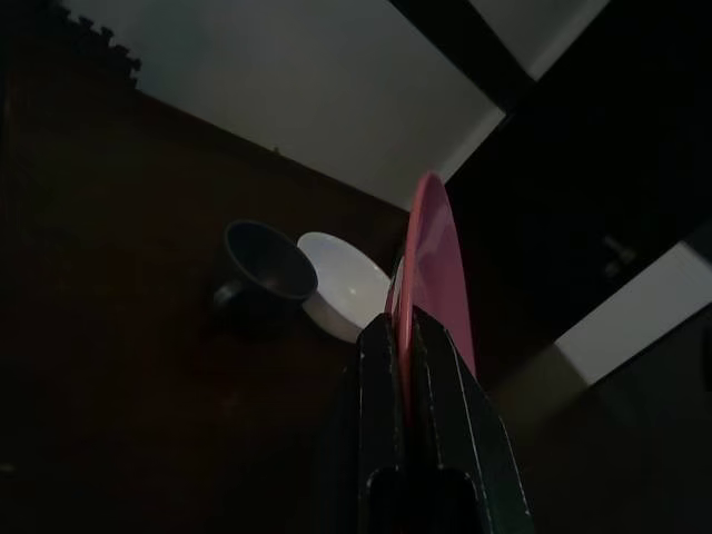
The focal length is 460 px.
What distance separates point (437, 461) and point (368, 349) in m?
0.025

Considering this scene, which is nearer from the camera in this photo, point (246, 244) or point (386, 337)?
point (386, 337)

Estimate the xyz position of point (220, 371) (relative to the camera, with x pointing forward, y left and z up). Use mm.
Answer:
(332, 101, -74)

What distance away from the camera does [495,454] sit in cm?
6.8

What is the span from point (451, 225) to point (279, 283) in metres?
0.239

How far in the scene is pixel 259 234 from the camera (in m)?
0.410

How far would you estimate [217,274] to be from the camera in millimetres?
362

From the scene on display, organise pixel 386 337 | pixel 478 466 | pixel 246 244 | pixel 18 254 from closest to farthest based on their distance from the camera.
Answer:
pixel 478 466 → pixel 386 337 → pixel 18 254 → pixel 246 244

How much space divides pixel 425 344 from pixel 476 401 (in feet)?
0.048

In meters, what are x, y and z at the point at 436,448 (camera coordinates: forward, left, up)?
(0.067, -0.011, -0.026)

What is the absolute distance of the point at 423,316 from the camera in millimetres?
95

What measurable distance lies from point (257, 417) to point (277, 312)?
8.1 cm

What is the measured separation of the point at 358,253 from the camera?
1.836ft

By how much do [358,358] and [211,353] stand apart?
0.920 feet

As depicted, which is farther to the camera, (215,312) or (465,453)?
(215,312)

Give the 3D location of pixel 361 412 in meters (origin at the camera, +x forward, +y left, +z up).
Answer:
(0.072, 0.000, -0.023)

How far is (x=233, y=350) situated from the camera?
352mm

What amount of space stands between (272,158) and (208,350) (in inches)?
17.04

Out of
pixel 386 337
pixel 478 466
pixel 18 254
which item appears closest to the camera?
pixel 478 466

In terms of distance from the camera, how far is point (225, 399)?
1.039ft

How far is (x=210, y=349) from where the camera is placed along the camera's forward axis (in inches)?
13.37

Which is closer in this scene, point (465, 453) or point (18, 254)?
point (465, 453)

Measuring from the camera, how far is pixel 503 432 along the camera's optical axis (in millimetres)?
72
